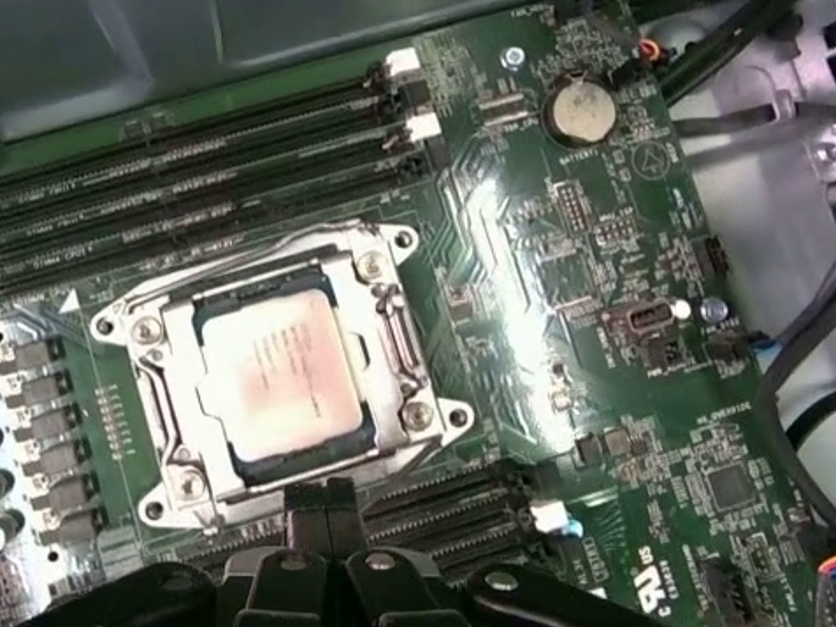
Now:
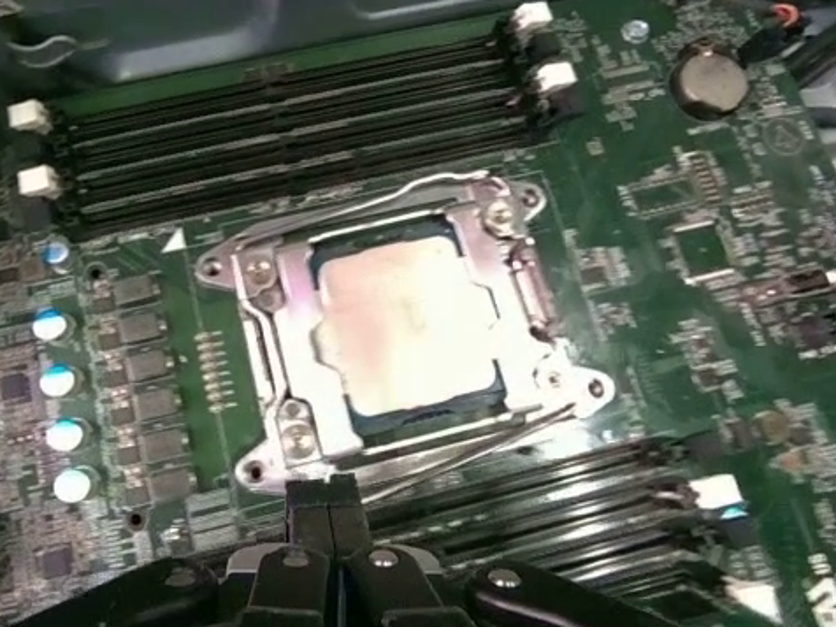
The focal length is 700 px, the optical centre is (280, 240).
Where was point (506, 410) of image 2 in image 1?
[375, 446]
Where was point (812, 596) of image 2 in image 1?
[638, 582]
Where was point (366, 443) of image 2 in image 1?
[248, 483]
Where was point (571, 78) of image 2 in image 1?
[437, 129]
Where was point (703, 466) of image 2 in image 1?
[543, 489]
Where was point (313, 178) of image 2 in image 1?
[195, 234]
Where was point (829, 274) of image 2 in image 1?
[674, 306]
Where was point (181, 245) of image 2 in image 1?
[76, 305]
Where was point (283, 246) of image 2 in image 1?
[169, 305]
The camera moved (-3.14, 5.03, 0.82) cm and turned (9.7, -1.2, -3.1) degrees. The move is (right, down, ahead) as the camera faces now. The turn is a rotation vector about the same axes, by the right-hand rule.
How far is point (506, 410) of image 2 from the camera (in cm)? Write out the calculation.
Match in image 1: (375, 446)
Lens distortion: small
Without the rotation = (375, 446) rotated by (-9.7, 1.2, 3.1) degrees = (382, 590)
Shift in y = 590 - 410 = 180 px
Pixels from centre = 590 - 240 = 350 px
Depth = (focal length × move down - pixels from centre × move ahead) / shift = (700 × 5.03 - 350 × 0.82) / 180 = (3521 - 287) / 180 = 3234 / 180 = 18.0 cm
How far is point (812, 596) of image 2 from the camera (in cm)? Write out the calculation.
Match in image 1: (638, 582)
Lens distortion: small
Without the rotation = (638, 582) rotated by (-9.7, 1.2, 3.1) degrees = (673, 772)
Shift in y = 772 - 596 = 176 px
Pixels from centre = 772 - 240 = 532 px
Depth = (focal length × move down - pixels from centre × move ahead) / shift = (700 × 5.03 - 532 × 0.82) / 176 = (3521 - 436.24) / 176 = 3084.76 / 176 = 17.5 cm
